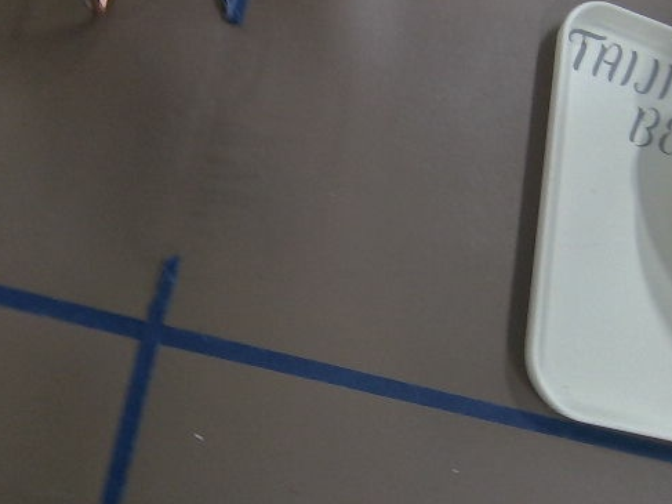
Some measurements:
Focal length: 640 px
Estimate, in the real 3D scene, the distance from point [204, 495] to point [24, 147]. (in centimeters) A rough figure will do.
Approximately 21 centimeters.
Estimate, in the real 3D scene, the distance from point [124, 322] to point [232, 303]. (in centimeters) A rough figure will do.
Approximately 6 centimeters.
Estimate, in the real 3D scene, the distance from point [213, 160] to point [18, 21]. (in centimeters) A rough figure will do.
Approximately 14 centimeters.
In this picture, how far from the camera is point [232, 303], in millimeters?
Maybe 347 millimeters.
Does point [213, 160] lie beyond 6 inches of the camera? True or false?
True.
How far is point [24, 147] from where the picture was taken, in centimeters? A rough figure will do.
Around 35 centimeters.
